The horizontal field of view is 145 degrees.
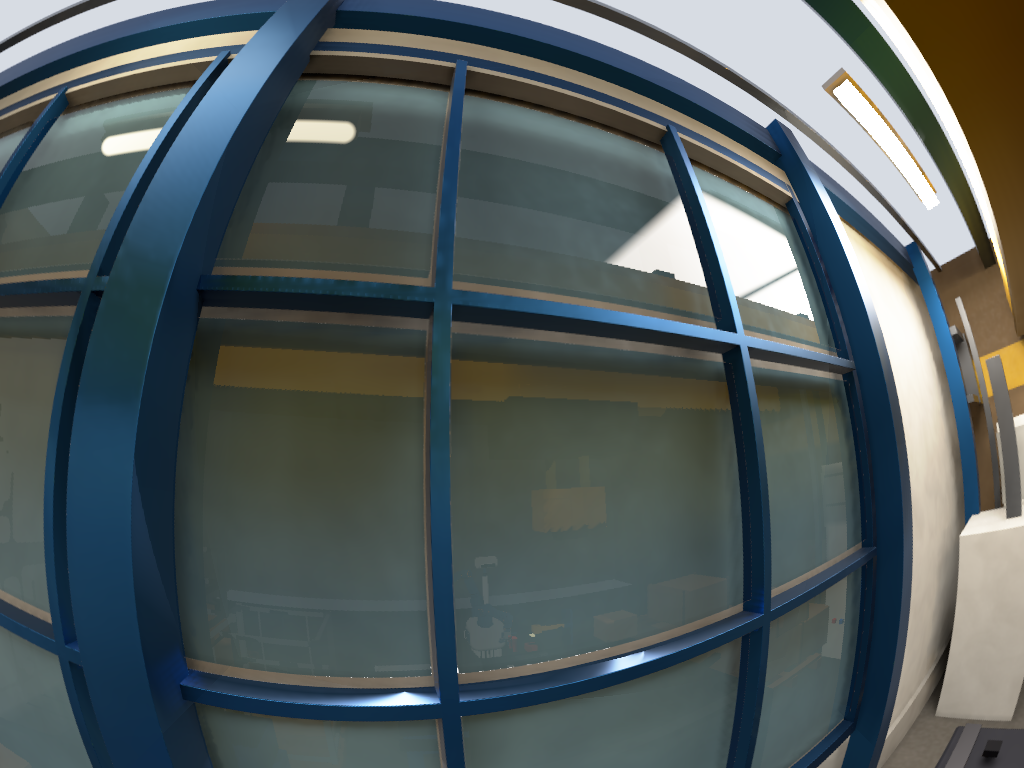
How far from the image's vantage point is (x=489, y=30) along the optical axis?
3.761 ft

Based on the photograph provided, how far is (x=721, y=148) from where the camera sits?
4.712 ft

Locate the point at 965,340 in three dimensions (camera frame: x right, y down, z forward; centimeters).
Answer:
(462.9, -44.4, 220.9)

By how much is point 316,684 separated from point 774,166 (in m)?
2.728

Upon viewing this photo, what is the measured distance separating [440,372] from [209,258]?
1.861 feet

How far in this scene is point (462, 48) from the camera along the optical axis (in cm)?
110.1

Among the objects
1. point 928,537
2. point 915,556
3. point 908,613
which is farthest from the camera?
point 928,537

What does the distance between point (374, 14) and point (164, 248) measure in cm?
125.9

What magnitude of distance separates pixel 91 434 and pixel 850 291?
8.172 ft

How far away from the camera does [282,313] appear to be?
78.3 centimetres

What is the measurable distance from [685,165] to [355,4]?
1.436 m

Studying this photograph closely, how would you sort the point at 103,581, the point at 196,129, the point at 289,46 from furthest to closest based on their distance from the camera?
1. the point at 289,46
2. the point at 196,129
3. the point at 103,581

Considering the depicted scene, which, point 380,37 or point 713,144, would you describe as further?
point 713,144

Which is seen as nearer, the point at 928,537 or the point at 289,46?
the point at 289,46

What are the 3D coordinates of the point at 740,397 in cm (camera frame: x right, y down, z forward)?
(64.9, 3.8, 102.2)

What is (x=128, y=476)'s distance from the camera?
1.351 feet

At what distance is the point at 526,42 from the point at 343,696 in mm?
2080

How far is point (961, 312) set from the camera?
2.146 m

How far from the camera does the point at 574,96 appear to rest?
118.4cm

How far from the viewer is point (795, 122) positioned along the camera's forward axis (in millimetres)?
1608

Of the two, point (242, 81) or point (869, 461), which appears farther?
point (869, 461)

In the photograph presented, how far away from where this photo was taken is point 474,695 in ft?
1.962

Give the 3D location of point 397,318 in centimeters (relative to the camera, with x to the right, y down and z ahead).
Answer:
(-25.4, -14.5, 86.5)
